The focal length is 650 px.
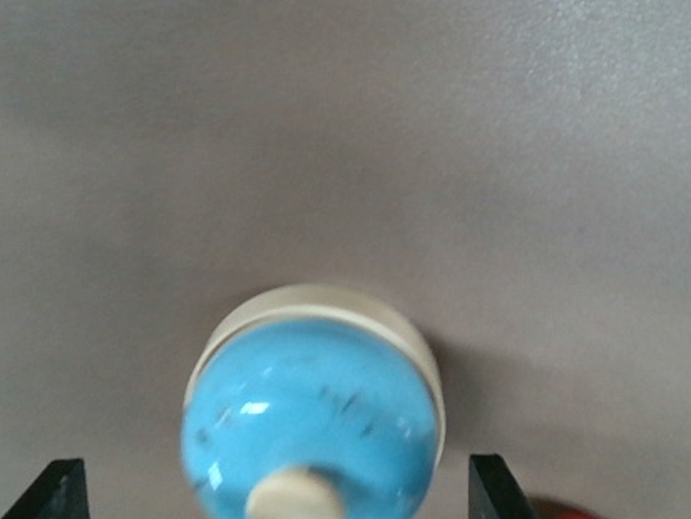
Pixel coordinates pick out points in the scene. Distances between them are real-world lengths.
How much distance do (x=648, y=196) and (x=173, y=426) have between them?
132 millimetres

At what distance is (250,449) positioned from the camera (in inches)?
5.10

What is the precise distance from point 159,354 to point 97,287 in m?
0.023

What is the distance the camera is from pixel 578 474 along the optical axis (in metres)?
0.172

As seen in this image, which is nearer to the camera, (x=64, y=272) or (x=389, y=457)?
(x=389, y=457)

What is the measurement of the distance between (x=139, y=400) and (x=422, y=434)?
80mm

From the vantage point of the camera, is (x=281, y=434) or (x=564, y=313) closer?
(x=281, y=434)

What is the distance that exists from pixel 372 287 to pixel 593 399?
6.2 cm

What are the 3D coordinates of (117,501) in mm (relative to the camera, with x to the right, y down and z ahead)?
(-65, 69, 184)

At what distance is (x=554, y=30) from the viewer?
0.136 meters

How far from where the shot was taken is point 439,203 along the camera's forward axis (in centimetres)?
15.0

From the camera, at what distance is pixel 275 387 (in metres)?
0.131

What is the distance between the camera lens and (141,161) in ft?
0.495

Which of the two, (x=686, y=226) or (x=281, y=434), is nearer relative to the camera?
(x=281, y=434)

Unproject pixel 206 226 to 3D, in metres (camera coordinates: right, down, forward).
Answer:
(-0.034, -0.008, 0.156)

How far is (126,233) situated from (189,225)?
0.054ft

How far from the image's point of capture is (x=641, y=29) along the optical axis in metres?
0.135

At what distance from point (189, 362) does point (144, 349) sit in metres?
0.012

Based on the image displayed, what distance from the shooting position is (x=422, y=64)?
0.140 meters

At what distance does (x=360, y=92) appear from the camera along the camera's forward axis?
0.143 metres

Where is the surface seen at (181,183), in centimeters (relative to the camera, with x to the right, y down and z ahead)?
(-3.9, -1.8, 15.2)
